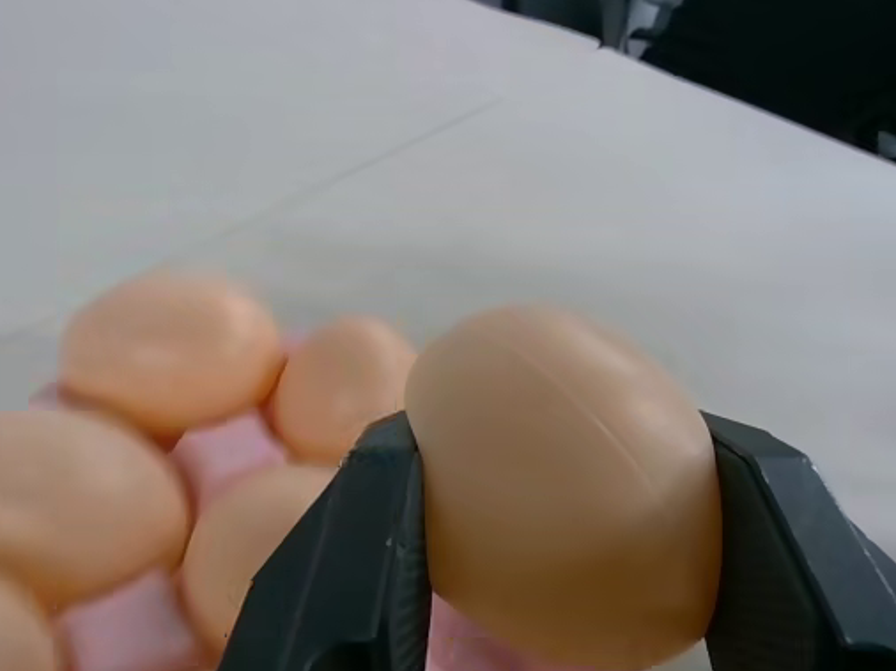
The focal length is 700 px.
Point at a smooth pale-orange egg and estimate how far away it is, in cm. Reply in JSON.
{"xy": [574, 514], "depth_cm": 7.6}
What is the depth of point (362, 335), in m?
0.160
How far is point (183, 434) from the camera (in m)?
0.148
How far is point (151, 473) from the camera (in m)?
0.130
